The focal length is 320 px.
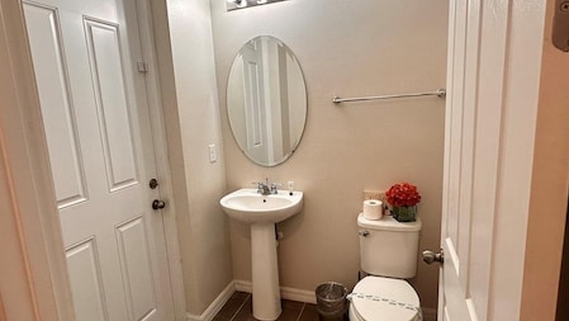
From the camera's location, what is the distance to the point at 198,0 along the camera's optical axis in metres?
2.01

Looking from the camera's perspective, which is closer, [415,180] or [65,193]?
[65,193]

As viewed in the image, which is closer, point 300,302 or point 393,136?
point 393,136

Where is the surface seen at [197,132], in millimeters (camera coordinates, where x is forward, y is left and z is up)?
(1968, 539, 169)

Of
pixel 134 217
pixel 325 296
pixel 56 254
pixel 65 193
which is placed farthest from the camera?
pixel 325 296

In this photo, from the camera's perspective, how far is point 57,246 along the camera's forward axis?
22.4 inches

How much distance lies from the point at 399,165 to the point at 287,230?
0.86 meters

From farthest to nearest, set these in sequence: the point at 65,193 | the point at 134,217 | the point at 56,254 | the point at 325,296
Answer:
the point at 325,296, the point at 134,217, the point at 65,193, the point at 56,254

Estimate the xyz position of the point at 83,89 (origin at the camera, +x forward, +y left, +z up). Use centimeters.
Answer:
(142, 90, 32)

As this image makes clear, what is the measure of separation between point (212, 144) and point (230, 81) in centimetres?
44

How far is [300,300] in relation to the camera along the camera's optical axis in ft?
7.53

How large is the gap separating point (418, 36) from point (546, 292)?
5.49 ft

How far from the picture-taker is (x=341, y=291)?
2.10m

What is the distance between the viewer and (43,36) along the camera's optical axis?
4.10 ft

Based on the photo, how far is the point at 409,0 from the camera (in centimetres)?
178

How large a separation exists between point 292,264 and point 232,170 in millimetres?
782

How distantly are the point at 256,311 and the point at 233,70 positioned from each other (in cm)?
160

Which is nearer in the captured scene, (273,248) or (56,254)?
(56,254)

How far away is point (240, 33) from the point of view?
2109mm

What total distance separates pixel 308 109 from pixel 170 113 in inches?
32.6

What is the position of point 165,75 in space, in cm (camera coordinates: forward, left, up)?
(179, 67, 47)

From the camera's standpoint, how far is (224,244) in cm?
232

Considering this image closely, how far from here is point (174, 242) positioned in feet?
6.32
